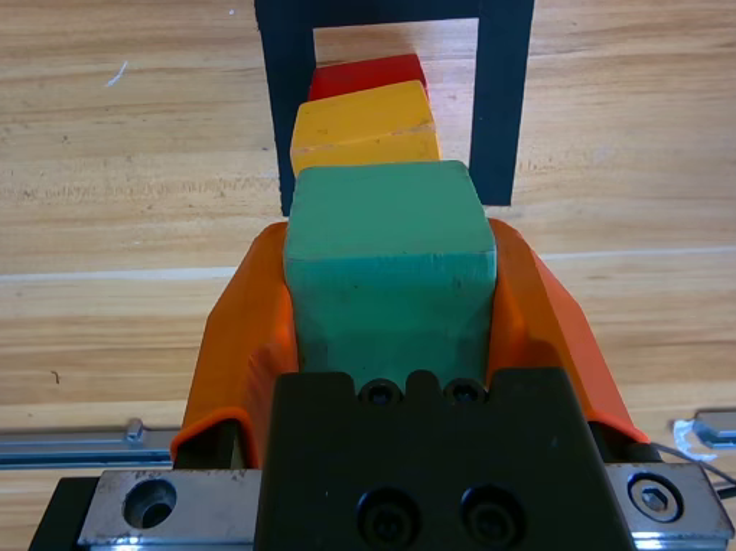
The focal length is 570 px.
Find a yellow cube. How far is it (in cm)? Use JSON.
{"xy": [364, 129], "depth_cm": 15.6}
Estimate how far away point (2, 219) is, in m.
0.259
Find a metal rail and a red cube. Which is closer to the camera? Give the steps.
Metal rail: at (18, 440), depth ≈ 33.0 cm
Red cube: at (367, 75), depth ≈ 20.5 cm
Compare the depths: 20.5 < 33.0
Answer: red cube
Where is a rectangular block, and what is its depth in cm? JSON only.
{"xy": [390, 270], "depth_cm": 11.1}
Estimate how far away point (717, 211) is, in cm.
25.4
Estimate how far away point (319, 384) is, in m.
0.080
